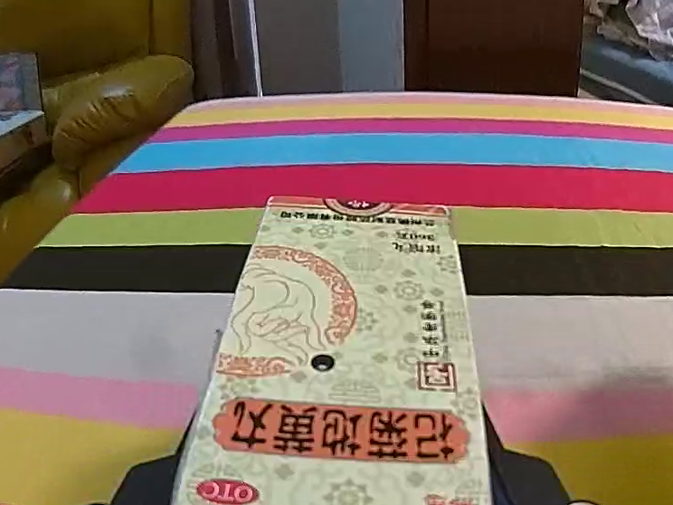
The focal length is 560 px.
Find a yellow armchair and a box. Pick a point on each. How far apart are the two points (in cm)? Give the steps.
Yellow armchair: at (99, 4), depth ≈ 123.5 cm
Box: at (330, 495), depth ≈ 8.0 cm
Gap across the image ≈ 97.7 cm
Depth gap = 123.5 - 8.0 = 115.5 cm
Total distance = sqrt(gap across the image^2 + depth gap^2) = sqrt(97.7^2 + 115.5^2) = 151.3 cm
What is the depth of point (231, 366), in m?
0.10
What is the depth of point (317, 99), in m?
0.53
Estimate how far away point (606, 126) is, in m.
0.44
